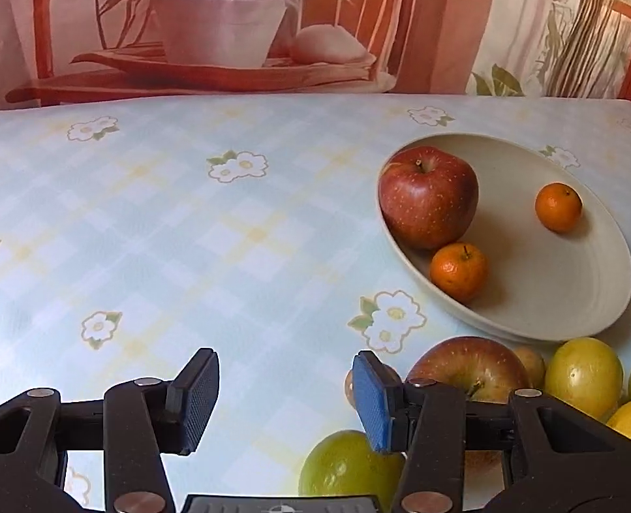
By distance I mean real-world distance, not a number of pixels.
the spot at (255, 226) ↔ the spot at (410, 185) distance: 104 mm
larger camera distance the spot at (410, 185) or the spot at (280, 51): the spot at (280, 51)
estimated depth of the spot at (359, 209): 339 mm
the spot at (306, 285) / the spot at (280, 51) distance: 325 mm
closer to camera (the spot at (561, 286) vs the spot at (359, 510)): the spot at (359, 510)
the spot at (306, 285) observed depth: 287 mm
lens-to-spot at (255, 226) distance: 316 mm
